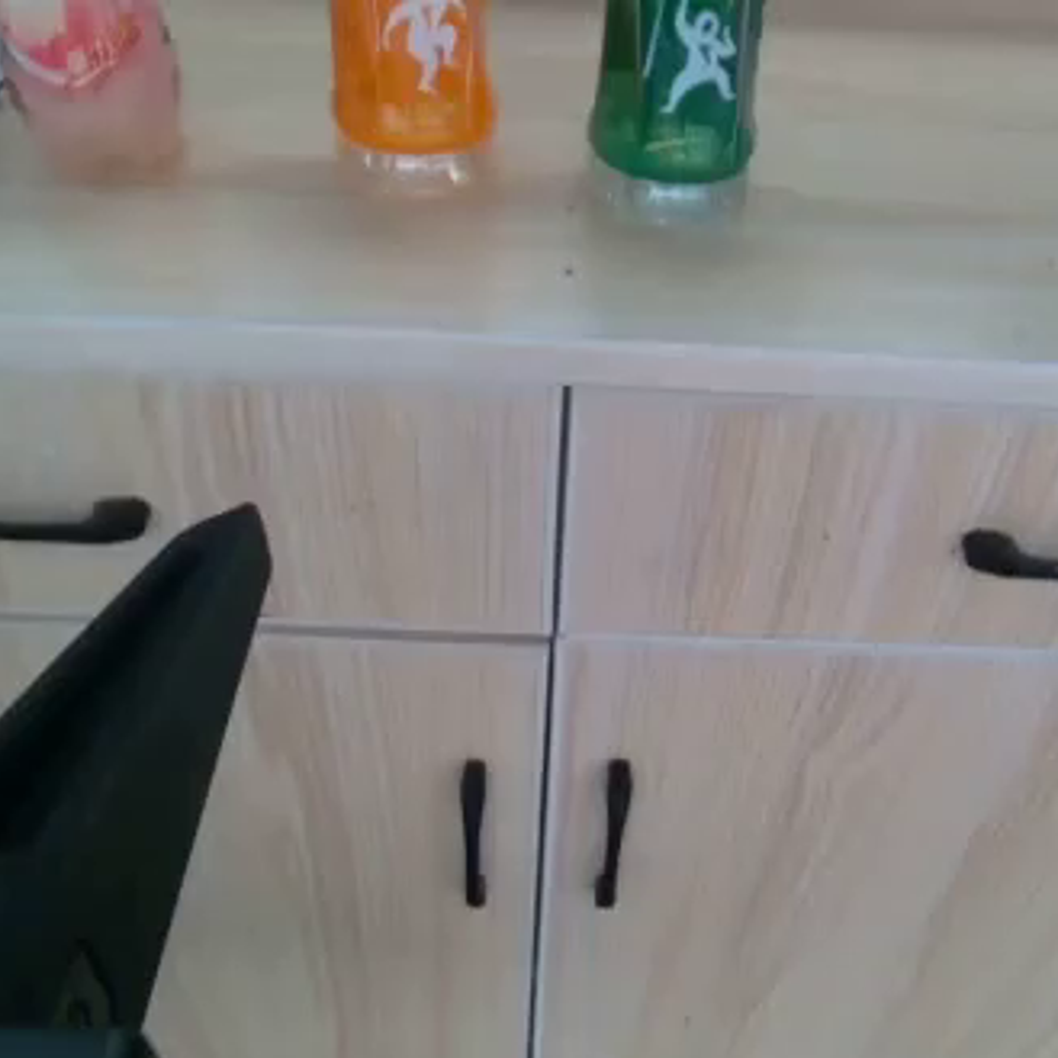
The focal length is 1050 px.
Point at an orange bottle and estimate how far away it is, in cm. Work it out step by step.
Position in the image: (419, 107)
Edge pixels: (336, 91), (493, 91)
Size in pixels = 493 - 336 = 157 px
Actual size ≈ 6.1 cm
Distance from the camera = focal length * actual size / size in pixels = 1050 * 6.1 / 157 = 40.8 cm
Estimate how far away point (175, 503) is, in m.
0.396
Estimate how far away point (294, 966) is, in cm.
75.1
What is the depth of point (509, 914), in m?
0.678
